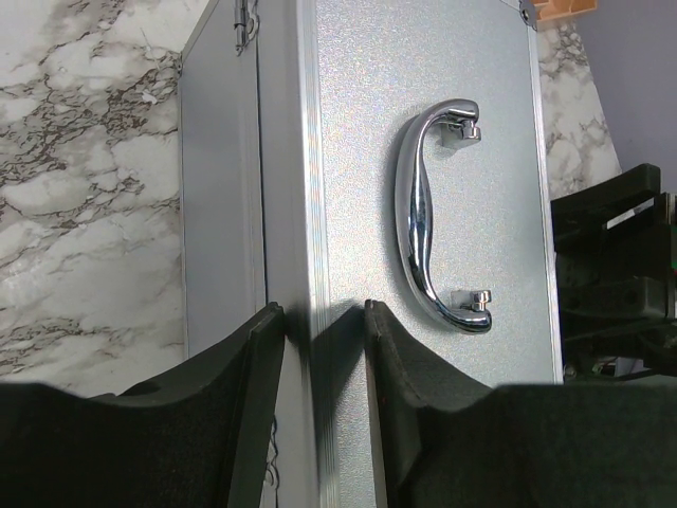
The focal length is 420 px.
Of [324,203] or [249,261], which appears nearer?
[324,203]

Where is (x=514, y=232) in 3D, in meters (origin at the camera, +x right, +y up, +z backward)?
(0.084, 0.013, -0.202)

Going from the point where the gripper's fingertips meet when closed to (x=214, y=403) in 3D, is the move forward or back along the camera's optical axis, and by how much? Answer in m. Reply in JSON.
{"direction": "back", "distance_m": 0.084}

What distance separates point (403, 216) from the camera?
15.4cm

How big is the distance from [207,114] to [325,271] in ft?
0.414

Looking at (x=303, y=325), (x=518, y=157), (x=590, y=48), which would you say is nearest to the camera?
(x=303, y=325)

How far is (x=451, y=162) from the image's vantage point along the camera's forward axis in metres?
0.180

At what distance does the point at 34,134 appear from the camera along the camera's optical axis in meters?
0.225

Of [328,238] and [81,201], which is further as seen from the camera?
[81,201]

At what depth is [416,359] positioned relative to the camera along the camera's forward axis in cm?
9.1

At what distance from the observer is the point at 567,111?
58.0 cm

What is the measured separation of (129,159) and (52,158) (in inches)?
1.55

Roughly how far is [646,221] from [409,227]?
18.5cm

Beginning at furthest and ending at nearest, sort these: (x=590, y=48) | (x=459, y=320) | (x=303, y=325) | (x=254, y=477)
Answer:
(x=590, y=48)
(x=459, y=320)
(x=303, y=325)
(x=254, y=477)

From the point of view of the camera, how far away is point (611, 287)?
232mm

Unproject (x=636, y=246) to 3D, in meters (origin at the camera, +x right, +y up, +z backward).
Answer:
(0.179, 0.008, -0.250)

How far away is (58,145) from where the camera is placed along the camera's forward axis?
231mm

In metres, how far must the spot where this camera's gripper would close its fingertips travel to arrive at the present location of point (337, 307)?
0.010

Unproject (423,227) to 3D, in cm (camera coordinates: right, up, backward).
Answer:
(3.0, 1.2, -15.5)

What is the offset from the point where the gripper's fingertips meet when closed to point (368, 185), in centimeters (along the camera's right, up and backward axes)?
(1.7, 4.6, -0.3)

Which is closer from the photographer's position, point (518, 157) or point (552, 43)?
point (518, 157)

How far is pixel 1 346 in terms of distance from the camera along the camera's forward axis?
211 mm

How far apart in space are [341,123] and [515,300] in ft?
0.391

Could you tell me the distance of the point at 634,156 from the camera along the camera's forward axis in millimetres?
677

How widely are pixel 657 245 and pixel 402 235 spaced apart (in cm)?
17.8

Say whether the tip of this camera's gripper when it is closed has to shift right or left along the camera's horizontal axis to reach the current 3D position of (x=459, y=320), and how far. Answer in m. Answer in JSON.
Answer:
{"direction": "right", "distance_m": 0.053}

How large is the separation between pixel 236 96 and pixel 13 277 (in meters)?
0.155
